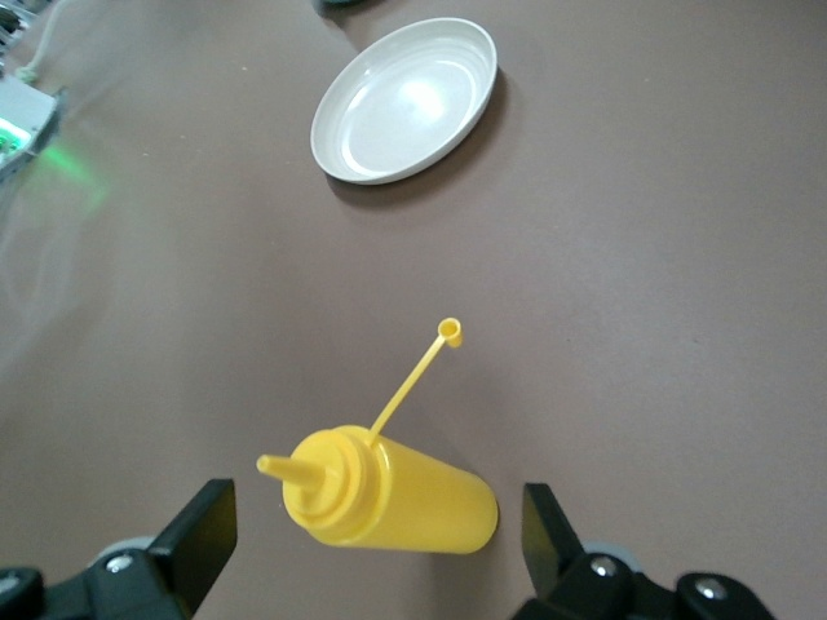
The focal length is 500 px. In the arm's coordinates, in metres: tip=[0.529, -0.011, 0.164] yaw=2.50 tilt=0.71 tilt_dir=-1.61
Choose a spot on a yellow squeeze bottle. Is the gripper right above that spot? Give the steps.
Yellow squeeze bottle: at (359, 490)
Going straight down, the gripper lands at: (518, 519)
Gap right in the picture: about -0.019 m
Gap up in the picture: about 0.003 m
Picture right, in the arm's axes = (cos(yaw), sin(yaw)) = (cos(2.50), sin(2.50)) = (-0.801, 0.598)
Picture up, in the arm's axes = (-sin(yaw), cos(yaw)) = (-0.598, -0.801)
Move = gap right * picture right + gap up * picture up = -0.019 * (-0.801, 0.598) + 0.003 * (-0.598, -0.801) = (0.013, -0.014) m
Target = tip + move = (0.529, -0.011) + (0.013, -0.014) = (0.542, -0.025) m
Distance to move = sqrt(0.013^2 + (-0.014)^2) = 0.019 m
Lined up (within 0.02 m)? 0.019 < 0.02, so yes
